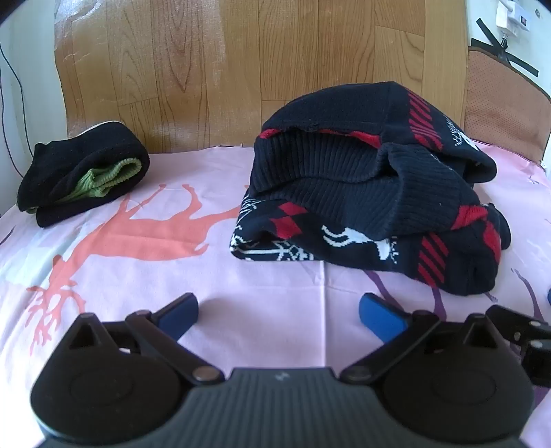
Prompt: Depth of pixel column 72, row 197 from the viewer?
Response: 23.4 centimetres.

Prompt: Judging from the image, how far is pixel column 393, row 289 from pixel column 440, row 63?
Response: 43.1 centimetres.

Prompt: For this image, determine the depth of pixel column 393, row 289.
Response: 15.8 centimetres.

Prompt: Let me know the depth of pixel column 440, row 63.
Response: 31.7 centimetres.

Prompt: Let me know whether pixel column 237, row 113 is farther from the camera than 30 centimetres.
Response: Yes.

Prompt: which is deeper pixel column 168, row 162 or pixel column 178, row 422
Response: Pixel column 168, row 162.

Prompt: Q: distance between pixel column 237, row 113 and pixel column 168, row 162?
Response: 15.4 centimetres.

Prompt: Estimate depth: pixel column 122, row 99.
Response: 37.9 centimetres.

